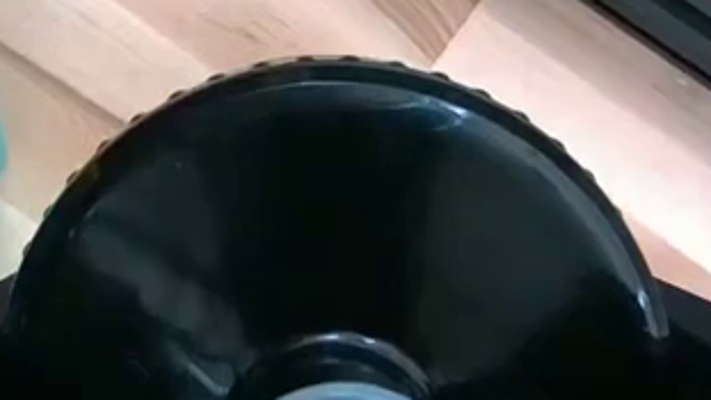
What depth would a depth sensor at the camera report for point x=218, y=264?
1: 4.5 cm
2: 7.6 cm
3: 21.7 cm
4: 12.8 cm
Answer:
2: 7.6 cm
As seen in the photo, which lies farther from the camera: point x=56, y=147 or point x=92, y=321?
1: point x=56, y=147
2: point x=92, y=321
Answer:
1: point x=56, y=147
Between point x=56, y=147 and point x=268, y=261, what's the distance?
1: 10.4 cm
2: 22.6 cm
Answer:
2: 22.6 cm
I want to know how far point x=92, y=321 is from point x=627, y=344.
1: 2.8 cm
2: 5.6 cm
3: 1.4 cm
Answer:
2: 5.6 cm
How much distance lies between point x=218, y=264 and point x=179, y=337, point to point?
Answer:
0.9 cm
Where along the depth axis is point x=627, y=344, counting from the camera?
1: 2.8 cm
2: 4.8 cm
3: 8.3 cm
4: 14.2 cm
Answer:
3: 8.3 cm
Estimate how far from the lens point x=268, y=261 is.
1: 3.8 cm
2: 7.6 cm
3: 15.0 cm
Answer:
2: 7.6 cm
